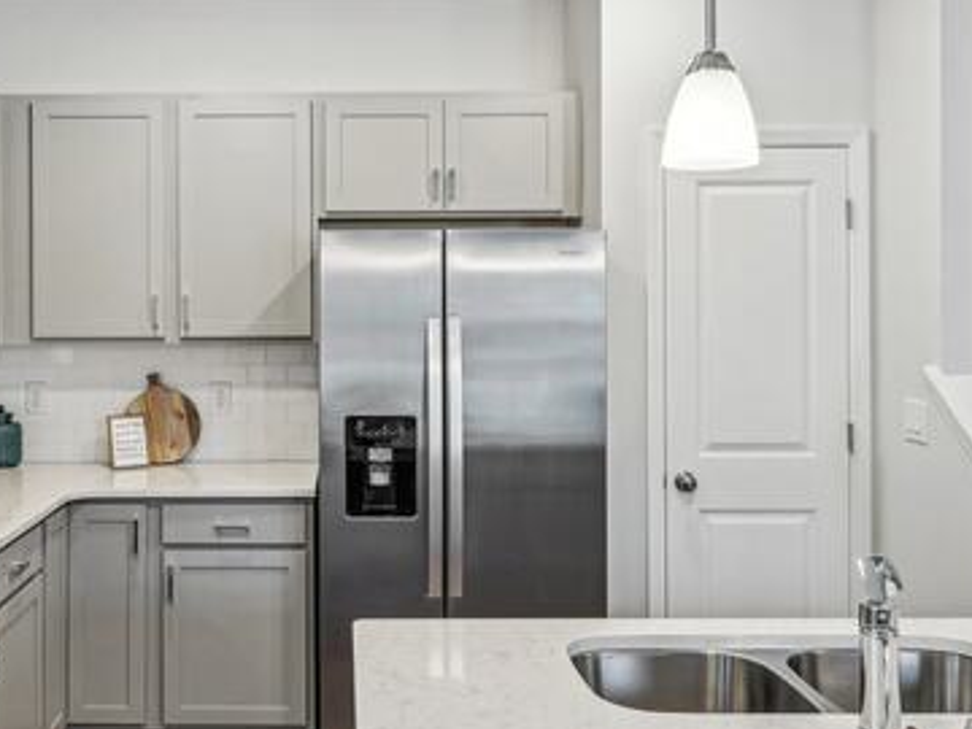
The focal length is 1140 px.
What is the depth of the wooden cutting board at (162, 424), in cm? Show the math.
Edge pixels: (146, 374), (186, 461)
Actual span ≈ 35.4 cm
Span in the image = √((186 − 146)² + (461 − 374)²) = 96 px
Distance = focal length × actual span ÷ span in the image = 1140 × 35.4 ÷ 96 = 420.4 cm
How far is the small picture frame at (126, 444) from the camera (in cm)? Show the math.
Edge pixels: (128, 414), (128, 468)
Actual span ≈ 19.8 cm
Span in the image = 468 − 414 = 54 px
Distance = focal length × actual span ÷ span in the image = 1140 × 19.8 ÷ 54 = 418.0 cm
